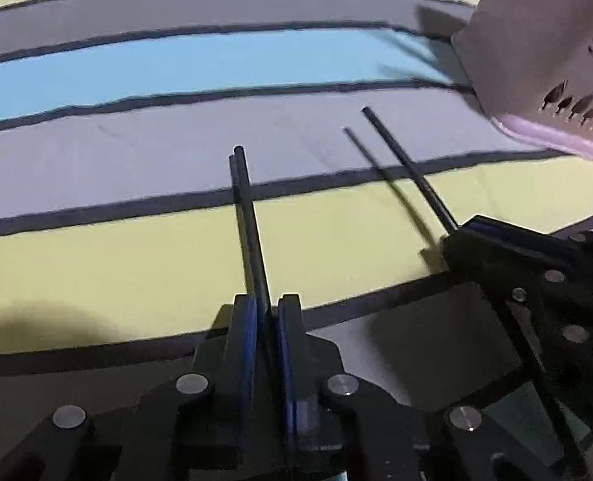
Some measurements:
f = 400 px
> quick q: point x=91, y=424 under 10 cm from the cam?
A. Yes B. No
A
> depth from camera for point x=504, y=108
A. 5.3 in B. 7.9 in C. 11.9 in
B
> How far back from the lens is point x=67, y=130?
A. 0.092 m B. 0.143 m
B
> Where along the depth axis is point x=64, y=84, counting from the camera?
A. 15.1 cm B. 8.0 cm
A
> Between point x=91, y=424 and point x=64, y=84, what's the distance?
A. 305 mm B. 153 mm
B
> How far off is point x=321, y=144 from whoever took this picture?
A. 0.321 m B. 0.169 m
B
